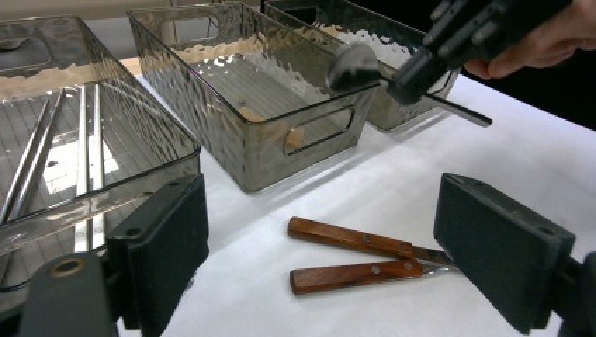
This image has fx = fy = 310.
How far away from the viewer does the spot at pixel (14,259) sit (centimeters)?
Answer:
~19.9 cm
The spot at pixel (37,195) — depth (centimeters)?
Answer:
~23.6 cm
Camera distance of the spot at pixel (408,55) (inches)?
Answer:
~18.1 in
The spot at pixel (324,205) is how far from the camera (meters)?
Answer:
~0.272 m
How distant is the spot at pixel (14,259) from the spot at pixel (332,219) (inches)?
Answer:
~8.8 in
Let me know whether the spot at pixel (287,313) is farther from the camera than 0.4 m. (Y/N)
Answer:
N
